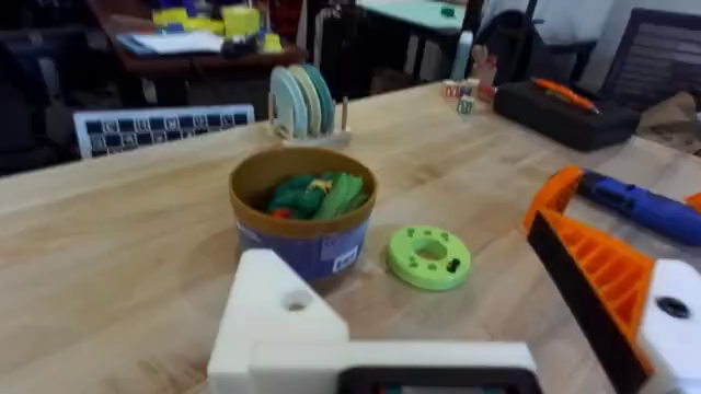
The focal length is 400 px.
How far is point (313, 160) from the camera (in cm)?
42.0
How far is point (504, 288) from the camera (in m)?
0.413
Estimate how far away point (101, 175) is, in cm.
52.3
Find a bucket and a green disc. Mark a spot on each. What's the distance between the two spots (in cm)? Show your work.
Bucket: pixel (318, 245), depth ≈ 31.8 cm
Green disc: pixel (427, 252), depth ≈ 44.1 cm
Offset in the image plane ≈ 11.4 cm
Depth offset = 44.1 - 31.8 = 12.3 cm
Total distance = sqrt(offset in the image plane^2 + depth offset^2) = sqrt(11.4^2 + 12.3^2) = 16.8 cm
